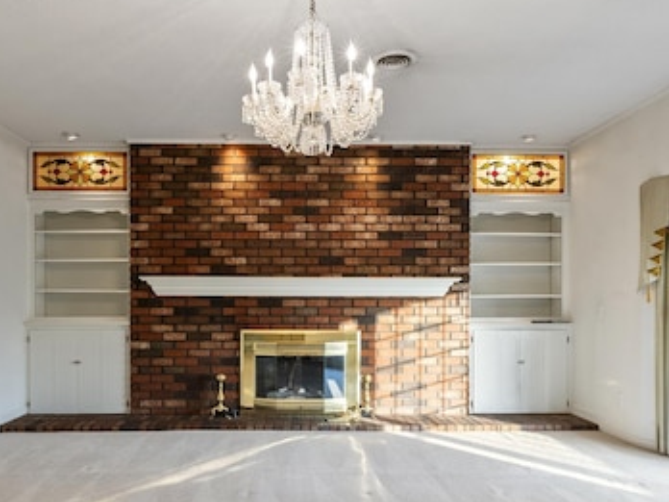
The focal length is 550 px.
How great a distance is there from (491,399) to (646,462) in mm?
1595

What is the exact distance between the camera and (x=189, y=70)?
366cm

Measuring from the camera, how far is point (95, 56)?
3423mm

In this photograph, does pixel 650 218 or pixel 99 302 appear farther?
pixel 99 302

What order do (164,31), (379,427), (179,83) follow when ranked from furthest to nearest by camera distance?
1. (379,427)
2. (179,83)
3. (164,31)

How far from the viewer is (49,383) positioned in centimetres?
501

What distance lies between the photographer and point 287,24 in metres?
3.09

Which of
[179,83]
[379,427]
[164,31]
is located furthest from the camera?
[379,427]

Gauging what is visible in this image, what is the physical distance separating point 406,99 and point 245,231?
193 cm

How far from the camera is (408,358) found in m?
5.24

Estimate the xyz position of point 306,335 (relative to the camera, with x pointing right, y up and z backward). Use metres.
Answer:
(-0.27, -0.82, -5.16)

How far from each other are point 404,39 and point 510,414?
144 inches

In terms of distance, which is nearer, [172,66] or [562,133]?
[172,66]

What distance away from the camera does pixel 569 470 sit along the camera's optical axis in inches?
145

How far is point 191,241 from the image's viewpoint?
5196 millimetres

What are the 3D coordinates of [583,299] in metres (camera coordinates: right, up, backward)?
(2.32, -0.47, -5.31)

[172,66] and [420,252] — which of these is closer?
[172,66]

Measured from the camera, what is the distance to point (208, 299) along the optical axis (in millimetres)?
5166

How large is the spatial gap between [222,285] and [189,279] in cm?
30

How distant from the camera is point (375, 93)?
9.01 feet

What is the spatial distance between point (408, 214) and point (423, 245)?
33 cm

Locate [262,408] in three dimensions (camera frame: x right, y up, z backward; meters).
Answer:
(-0.69, -1.50, -5.06)

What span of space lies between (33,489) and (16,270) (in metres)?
2.50
